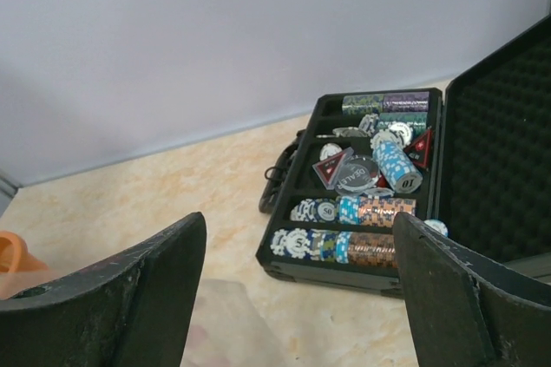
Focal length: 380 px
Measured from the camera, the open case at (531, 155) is 388 mm away.
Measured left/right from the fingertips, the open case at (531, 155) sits 236 mm right.
